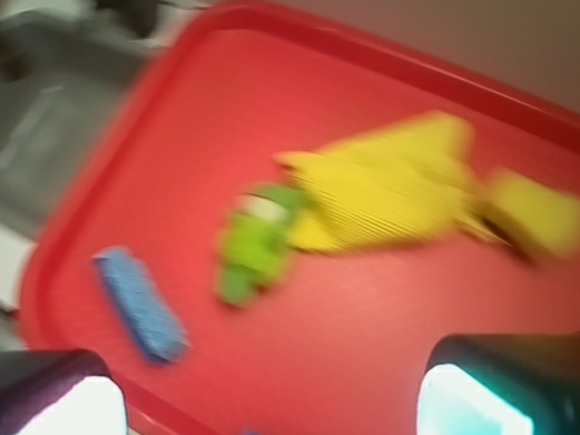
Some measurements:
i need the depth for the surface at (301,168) 26.3 centimeters
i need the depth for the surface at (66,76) 31.3 centimeters
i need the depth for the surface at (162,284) 25.2 centimeters
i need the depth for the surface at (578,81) 28.1 centimeters
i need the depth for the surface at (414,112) 30.1 centimeters
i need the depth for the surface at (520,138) 29.6 centimeters
